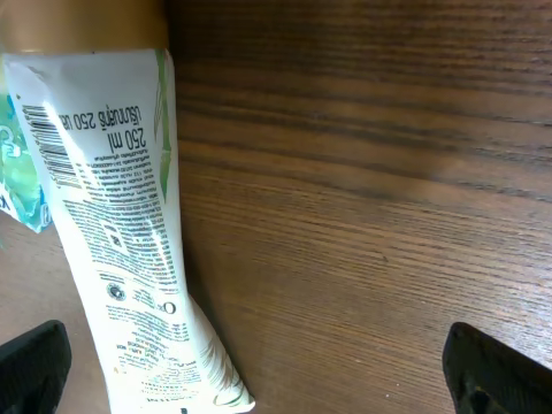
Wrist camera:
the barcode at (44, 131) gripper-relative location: left: 5.7 cm, then up: 4.7 cm, then forward: 2.9 cm
